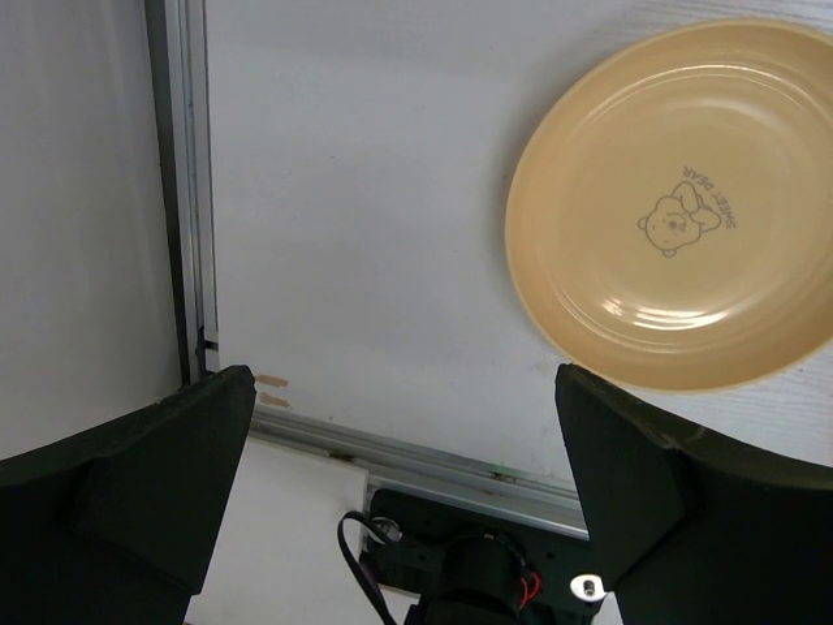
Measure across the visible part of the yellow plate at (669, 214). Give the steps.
Actual size ≈ 19.8 cm
Edges: (669, 33), (669, 389)
Size in the image = 389 − 33 = 356 px
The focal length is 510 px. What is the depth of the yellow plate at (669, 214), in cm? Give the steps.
Depth = focal length × actual size ÷ size in the image = 510 × 19.8 ÷ 356 = 28.4 cm
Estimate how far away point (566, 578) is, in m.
0.411
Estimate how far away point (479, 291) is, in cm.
33.7
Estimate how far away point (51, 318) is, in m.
0.342
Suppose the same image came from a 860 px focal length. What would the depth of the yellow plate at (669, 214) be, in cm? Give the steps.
Depth = focal length × actual size ÷ size in the image = 860 × 19.8 ÷ 356 = 47.8 cm
